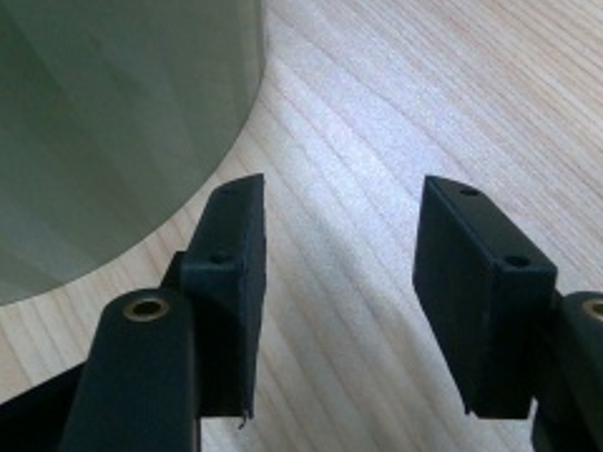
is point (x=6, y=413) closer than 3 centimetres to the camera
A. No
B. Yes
A. No
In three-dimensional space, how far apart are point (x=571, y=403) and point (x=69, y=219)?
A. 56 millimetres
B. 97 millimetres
B. 97 millimetres
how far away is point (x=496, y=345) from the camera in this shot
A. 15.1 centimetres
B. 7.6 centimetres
B. 7.6 centimetres
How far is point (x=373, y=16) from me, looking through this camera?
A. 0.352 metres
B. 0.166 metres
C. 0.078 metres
B. 0.166 metres
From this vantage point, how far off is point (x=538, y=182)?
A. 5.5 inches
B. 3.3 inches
A. 5.5 inches
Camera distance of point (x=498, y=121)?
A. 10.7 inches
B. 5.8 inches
B. 5.8 inches
